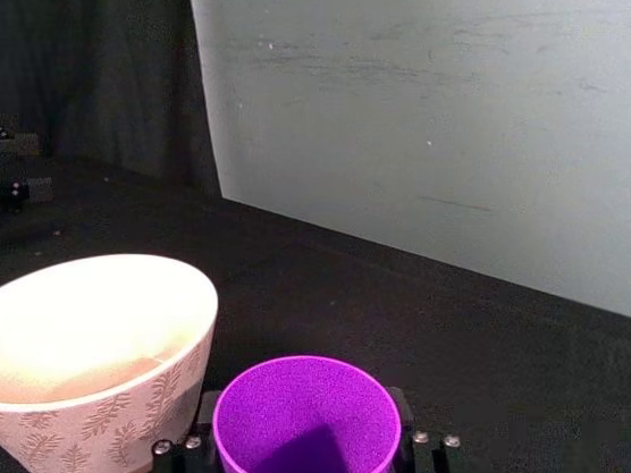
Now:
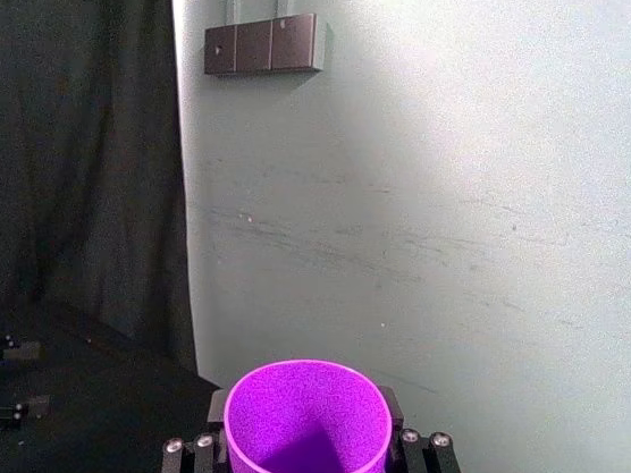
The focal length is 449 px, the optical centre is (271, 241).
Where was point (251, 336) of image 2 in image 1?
[281, 183]
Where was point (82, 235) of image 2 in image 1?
[87, 80]
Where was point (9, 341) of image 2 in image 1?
[2, 132]
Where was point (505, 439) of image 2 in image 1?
[571, 252]
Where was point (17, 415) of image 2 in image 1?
[15, 192]
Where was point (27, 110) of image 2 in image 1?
out of view
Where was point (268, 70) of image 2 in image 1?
out of view
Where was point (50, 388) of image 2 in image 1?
[66, 214]
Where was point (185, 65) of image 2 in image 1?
out of view
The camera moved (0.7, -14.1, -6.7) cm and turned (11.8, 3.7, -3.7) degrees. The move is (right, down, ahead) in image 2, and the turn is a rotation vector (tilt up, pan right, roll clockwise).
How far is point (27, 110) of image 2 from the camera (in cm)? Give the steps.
In image 1: out of view, so can't triangulate
Depth: about 82.1 cm
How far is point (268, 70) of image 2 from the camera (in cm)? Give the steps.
In image 1: out of view, so can't triangulate
Depth: about 83.3 cm
